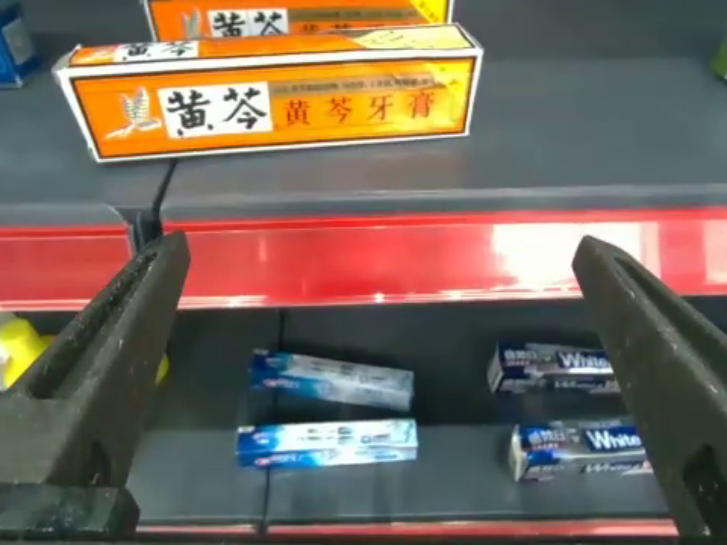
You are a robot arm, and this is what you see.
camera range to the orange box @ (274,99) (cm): 24.7
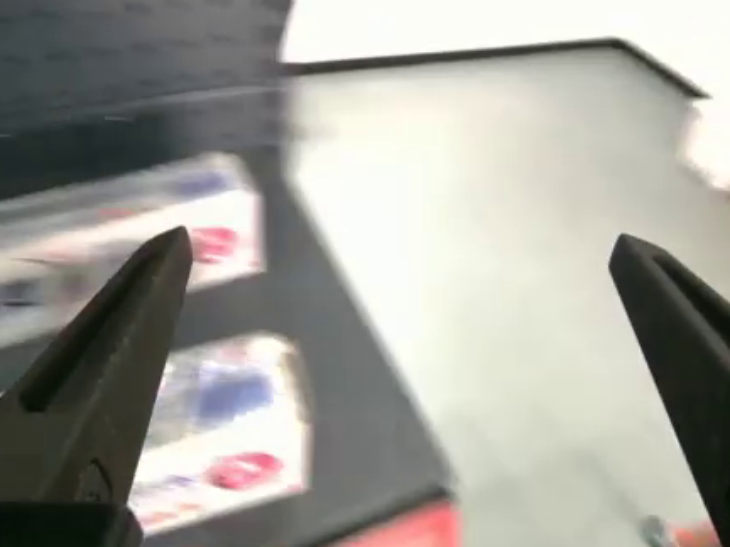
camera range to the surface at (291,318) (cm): 30.5
